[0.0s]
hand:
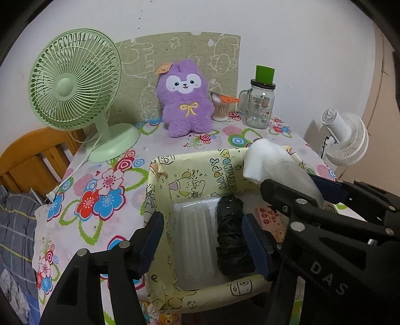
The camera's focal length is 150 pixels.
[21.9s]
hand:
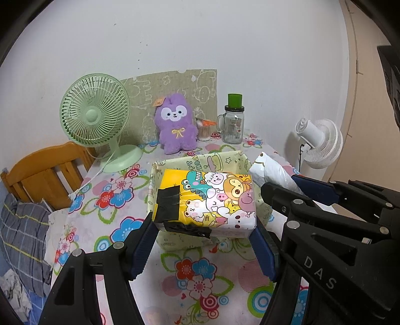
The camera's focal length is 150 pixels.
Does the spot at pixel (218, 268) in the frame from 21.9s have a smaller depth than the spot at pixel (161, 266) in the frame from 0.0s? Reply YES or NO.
NO
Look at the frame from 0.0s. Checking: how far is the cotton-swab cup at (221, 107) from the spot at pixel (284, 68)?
roughly 319 millimetres
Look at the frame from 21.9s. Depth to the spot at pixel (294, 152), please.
roughly 874 millimetres
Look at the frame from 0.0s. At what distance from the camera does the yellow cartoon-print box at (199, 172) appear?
roughly 194 millimetres
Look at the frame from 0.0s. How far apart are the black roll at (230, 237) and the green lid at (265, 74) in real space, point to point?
roughly 389 millimetres
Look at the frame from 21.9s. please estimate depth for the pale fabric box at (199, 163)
roughly 323 millimetres
